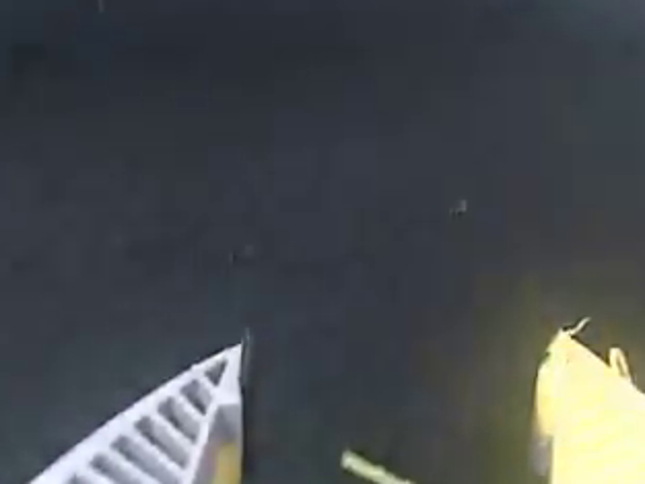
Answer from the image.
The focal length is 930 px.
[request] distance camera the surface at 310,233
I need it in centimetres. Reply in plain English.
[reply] It's roughly 28.0 centimetres from the lens.
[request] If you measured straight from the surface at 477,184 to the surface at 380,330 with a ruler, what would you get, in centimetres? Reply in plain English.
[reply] Close to 7.1 centimetres.
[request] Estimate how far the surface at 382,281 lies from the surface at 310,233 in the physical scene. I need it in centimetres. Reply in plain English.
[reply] Close to 2.7 centimetres.
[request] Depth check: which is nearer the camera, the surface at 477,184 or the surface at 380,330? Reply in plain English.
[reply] The surface at 380,330 is closer to the camera.
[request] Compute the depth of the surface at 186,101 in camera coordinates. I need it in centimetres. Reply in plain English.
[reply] It's 31.5 centimetres away.
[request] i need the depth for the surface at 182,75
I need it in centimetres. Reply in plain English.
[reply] It's roughly 32.4 centimetres from the lens.
